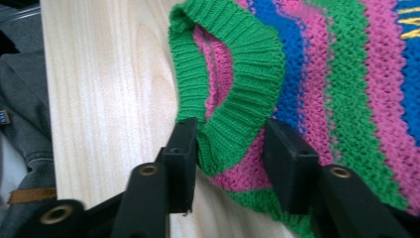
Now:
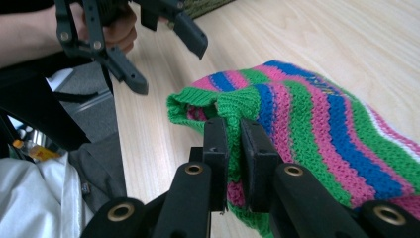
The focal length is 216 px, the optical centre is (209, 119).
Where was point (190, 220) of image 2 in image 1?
on the gripper
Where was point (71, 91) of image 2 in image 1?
out of view
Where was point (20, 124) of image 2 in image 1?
out of view
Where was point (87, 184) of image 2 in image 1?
[6, 112]
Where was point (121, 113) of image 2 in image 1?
[49, 4]
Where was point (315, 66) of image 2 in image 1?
out of view
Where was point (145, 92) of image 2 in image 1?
moved
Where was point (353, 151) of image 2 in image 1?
out of view
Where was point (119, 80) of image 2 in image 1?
moved
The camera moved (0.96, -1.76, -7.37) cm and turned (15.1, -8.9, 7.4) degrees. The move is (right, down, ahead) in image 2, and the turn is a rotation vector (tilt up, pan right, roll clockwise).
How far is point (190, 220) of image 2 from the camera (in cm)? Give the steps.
In image 1: it moves with the camera, so can't triangulate
Depth by eye ≈ 5.0 cm
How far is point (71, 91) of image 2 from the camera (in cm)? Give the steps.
In image 1: out of view, so can't triangulate
Depth by eye ≈ 146.3 cm
